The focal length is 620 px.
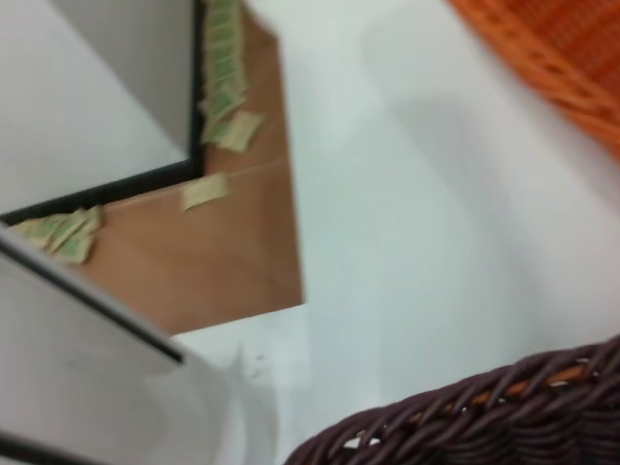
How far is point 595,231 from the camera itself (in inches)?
11.03

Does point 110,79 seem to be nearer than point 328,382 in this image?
No

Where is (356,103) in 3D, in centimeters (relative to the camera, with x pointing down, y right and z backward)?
(-7.7, 2.8, -37.1)

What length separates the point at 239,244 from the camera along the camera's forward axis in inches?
28.59

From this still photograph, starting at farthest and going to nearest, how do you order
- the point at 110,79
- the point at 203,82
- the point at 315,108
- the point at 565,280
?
the point at 203,82 → the point at 110,79 → the point at 315,108 → the point at 565,280

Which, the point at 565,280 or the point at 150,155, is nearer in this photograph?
the point at 565,280

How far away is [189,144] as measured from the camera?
2.597ft

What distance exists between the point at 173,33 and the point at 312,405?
0.63 metres

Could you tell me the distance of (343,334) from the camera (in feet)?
0.99

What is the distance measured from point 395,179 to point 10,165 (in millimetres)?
569

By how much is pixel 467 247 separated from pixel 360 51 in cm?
15.9

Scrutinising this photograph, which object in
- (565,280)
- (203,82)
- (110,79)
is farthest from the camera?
(203,82)

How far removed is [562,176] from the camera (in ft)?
0.98

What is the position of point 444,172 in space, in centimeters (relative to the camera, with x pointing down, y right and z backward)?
(-3.1, 7.1, -32.4)

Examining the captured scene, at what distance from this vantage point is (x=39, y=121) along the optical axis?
0.68m

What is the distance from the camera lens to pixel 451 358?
10.86 inches

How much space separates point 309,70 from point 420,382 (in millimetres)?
217

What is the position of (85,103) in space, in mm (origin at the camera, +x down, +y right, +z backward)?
(-136, -236, -663)

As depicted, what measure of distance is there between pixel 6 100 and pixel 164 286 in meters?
0.26

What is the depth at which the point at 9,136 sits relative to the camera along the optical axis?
69.1cm

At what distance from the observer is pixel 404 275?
0.997ft

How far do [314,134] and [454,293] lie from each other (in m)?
0.14
